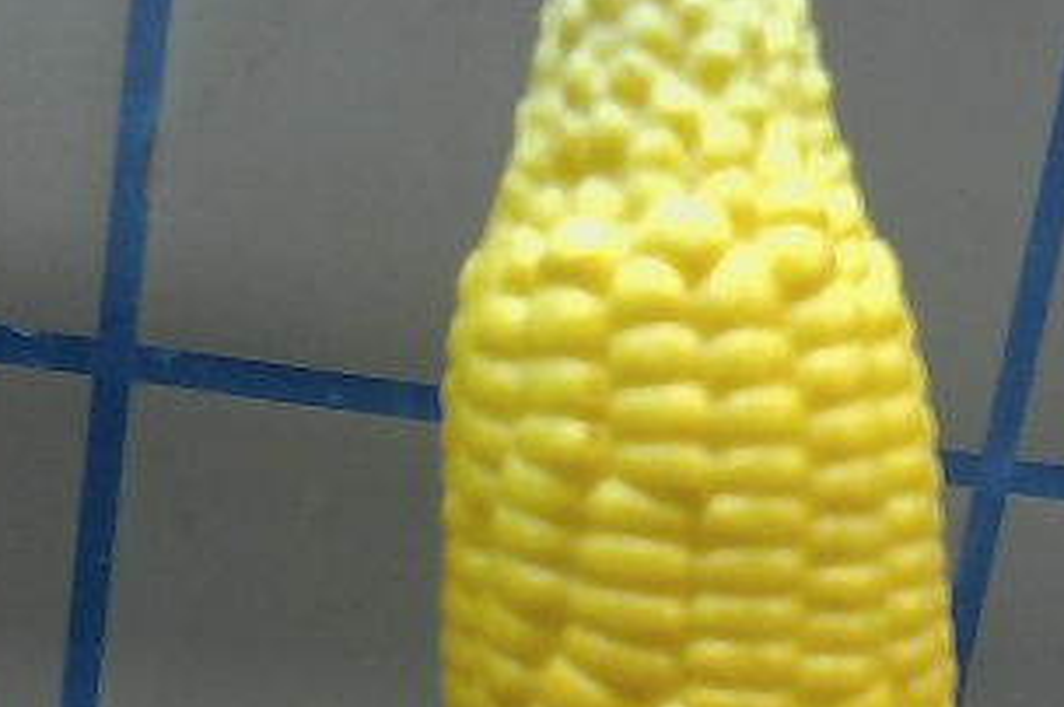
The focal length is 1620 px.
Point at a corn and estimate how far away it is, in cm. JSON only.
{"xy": [694, 572], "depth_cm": 12.8}
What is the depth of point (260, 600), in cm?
43.5
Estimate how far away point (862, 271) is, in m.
0.127
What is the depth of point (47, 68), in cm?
40.1
